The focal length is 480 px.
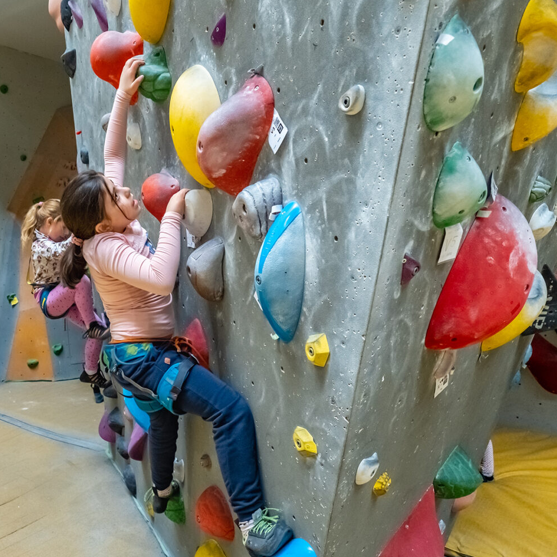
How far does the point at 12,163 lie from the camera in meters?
3.99

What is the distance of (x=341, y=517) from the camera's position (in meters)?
1.08

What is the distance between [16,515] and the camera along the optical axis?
2.18 m

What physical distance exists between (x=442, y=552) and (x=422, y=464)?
30 centimetres

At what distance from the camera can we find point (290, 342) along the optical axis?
107cm

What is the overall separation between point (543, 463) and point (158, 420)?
2171 millimetres

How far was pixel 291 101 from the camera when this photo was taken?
0.96 metres

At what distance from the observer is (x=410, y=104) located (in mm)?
748

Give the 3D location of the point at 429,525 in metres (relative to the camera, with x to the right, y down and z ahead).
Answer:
(0.46, 0.76, 1.46)

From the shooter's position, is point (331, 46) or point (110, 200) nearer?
point (331, 46)

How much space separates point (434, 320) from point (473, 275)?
126 mm

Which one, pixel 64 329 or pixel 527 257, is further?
pixel 64 329

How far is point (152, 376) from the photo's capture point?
1349mm

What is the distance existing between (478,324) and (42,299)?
2133mm

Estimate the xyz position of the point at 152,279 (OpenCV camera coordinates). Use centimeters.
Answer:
(-33, 0, 126)

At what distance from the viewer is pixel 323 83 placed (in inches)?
34.4

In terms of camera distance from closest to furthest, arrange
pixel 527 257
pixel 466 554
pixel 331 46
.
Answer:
pixel 331 46
pixel 527 257
pixel 466 554

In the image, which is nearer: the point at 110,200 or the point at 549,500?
the point at 110,200

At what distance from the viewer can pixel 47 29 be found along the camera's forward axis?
10.9 feet

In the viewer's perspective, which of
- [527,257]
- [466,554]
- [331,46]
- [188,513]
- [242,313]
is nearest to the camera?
[331,46]

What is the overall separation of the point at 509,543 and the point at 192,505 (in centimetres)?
145

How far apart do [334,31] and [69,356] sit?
154 inches

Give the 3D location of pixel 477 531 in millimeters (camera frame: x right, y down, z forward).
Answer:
(910, 1158, 2183)
